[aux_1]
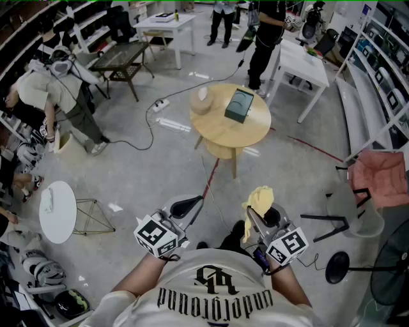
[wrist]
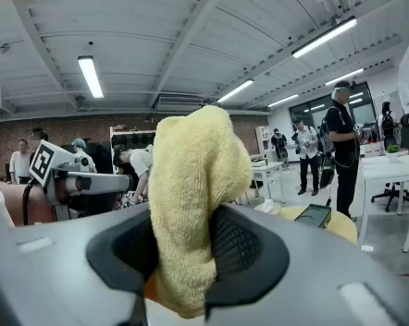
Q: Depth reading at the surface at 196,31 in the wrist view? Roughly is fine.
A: 1.3 m
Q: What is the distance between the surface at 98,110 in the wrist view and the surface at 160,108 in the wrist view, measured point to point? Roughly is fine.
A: 1.8 m
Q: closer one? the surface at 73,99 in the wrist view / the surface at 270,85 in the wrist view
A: The surface at 73,99 in the wrist view
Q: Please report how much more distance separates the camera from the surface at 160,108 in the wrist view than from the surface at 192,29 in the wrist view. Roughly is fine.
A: 2.4 m
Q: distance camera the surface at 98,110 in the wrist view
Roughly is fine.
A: 3.0 m
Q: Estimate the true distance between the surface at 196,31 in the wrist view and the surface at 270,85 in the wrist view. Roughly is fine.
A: 3.6 m
